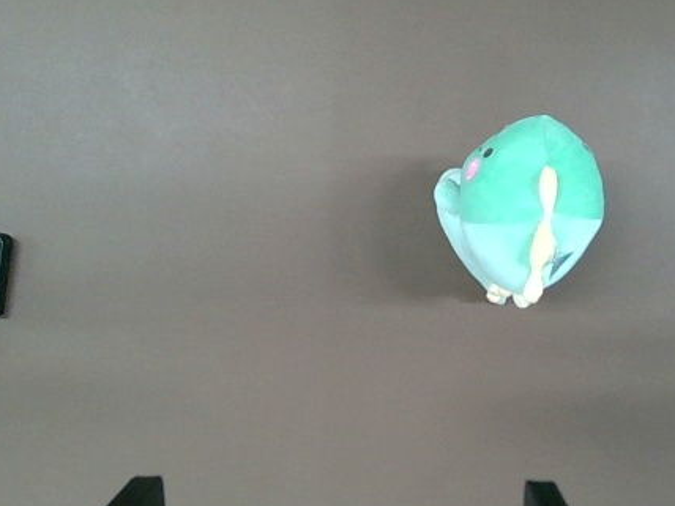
[request] What's the distance from my viewpoint to the point at 196,167?
[reply] Approximately 23.8 in.
[request] Along the viewing direction, how far away is the point at 49,74?
[reply] Approximately 24.1 in.
[request] Estimate the distance between the camera and the point at 144,453.
[reply] Approximately 25.2 in.
[request] Roughly how far is the point at 243,57 from the point at 144,453 in the actual scene?
[reply] Approximately 16.1 in.
[request] So how far is the point at 49,74 from the point at 365,461?
[reply] Approximately 19.2 in.
